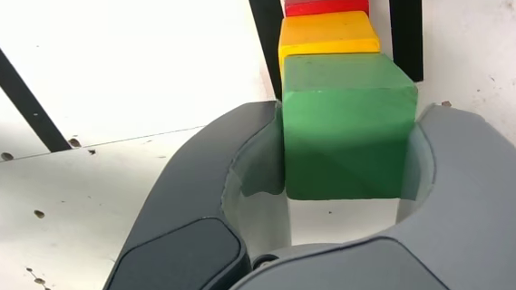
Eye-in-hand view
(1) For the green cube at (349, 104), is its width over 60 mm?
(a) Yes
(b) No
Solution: (b) No
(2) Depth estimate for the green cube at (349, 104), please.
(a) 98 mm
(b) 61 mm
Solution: (a) 98 mm
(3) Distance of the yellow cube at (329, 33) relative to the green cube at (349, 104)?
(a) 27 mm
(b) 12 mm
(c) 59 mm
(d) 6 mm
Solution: (c) 59 mm
